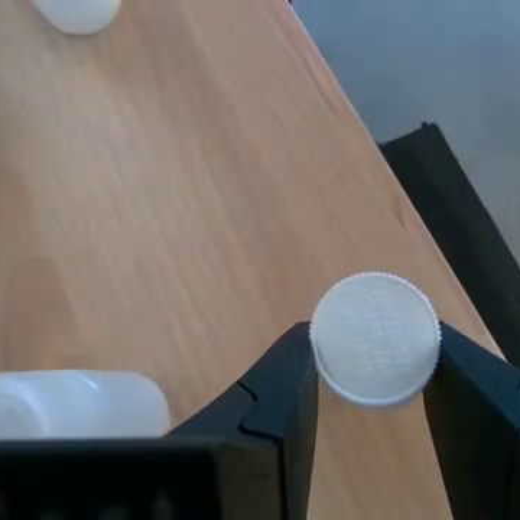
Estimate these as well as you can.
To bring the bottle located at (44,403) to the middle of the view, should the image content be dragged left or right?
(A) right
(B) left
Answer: A
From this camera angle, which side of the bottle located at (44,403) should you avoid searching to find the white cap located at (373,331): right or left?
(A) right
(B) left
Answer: B
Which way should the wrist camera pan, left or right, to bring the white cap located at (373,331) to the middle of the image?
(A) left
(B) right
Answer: B
